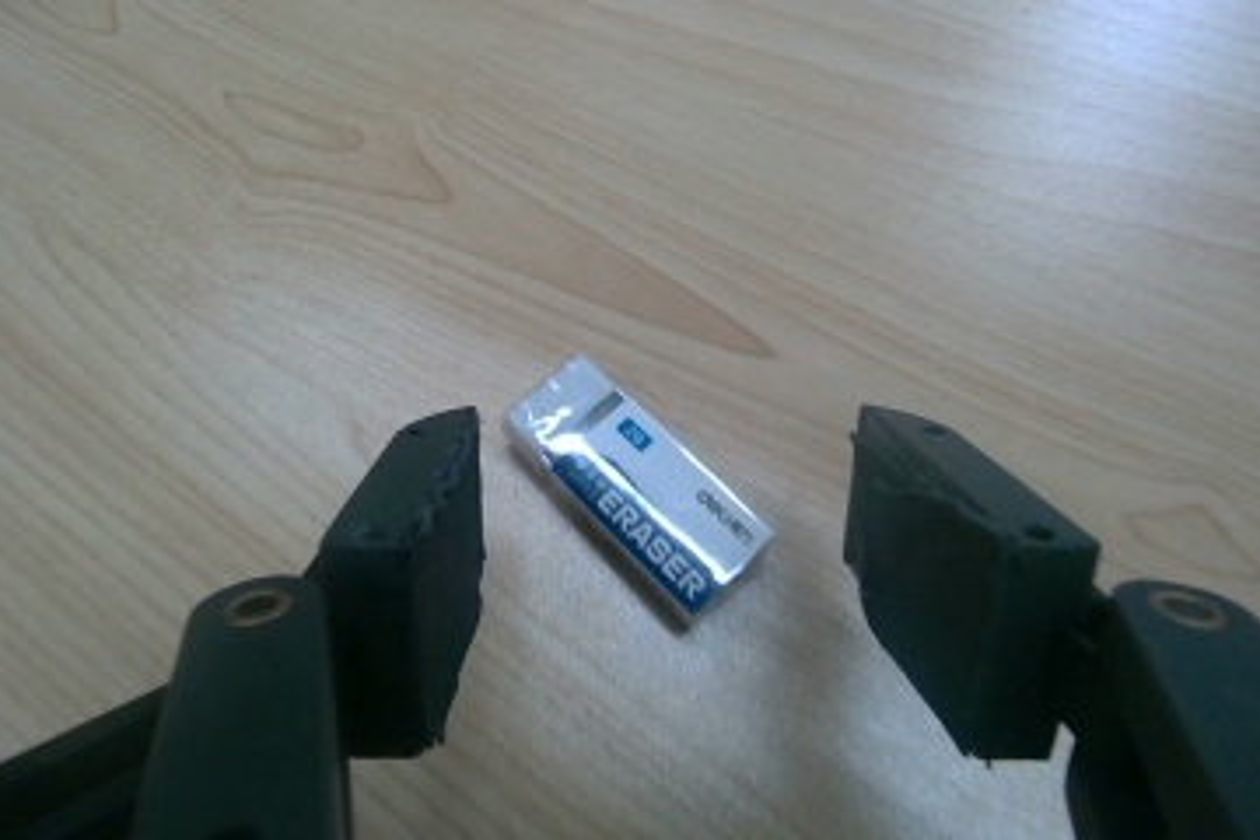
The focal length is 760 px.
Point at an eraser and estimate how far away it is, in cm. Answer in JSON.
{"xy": [670, 516], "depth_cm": 11.3}
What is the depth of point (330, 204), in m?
0.155
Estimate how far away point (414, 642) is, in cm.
7.1
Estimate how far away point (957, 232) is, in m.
0.150
